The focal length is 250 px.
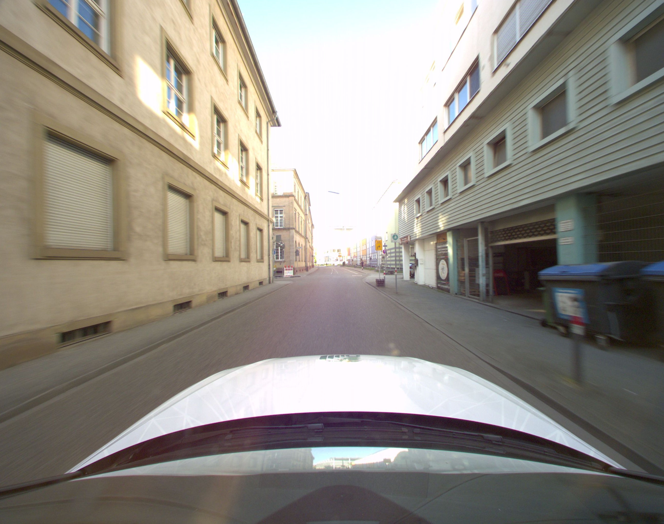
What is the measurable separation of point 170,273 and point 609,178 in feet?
34.0

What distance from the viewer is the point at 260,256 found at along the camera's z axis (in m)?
17.1

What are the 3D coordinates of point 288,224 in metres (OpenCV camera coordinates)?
(-6.17, -4.61, 32.03)

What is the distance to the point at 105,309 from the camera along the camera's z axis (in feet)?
17.0

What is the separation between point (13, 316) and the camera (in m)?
3.76

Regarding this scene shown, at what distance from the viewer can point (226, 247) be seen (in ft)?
37.4

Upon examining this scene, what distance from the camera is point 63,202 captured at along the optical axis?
15.2 feet

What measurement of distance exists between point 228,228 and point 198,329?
240 inches

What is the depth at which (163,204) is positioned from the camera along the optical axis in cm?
694

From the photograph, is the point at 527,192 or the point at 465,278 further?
the point at 465,278

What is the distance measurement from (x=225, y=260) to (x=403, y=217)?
1299 centimetres

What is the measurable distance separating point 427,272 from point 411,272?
6.55m

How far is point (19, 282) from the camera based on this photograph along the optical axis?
3848 millimetres

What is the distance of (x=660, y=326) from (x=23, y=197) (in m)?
9.59

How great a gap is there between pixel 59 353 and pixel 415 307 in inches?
347

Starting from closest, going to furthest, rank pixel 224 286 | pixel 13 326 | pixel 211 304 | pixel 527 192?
pixel 13 326 < pixel 527 192 < pixel 211 304 < pixel 224 286

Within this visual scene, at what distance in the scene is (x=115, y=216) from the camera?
18.5 ft

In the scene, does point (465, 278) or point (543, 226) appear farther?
point (465, 278)

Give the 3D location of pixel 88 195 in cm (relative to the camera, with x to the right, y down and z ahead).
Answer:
(-508, -131, 509)

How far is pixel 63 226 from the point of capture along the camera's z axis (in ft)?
15.1

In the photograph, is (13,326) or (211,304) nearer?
(13,326)

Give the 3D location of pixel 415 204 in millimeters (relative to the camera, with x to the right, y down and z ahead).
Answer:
(5044, -3521, 15791)

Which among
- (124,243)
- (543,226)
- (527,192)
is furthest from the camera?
(543,226)
